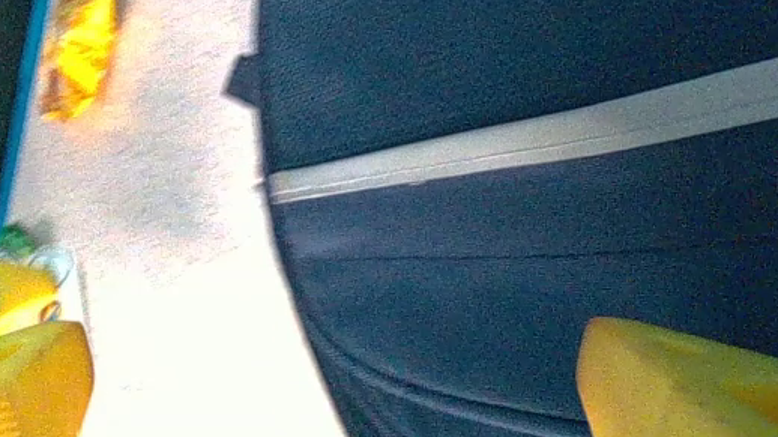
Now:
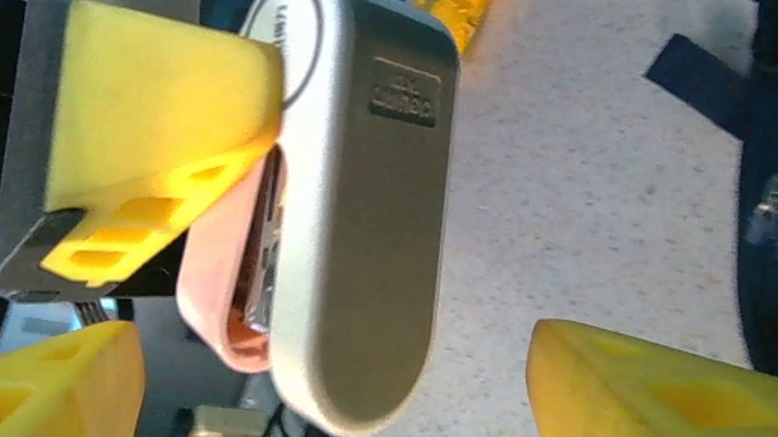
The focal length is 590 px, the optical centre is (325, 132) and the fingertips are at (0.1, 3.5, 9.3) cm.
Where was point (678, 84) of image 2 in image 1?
[250, 96]
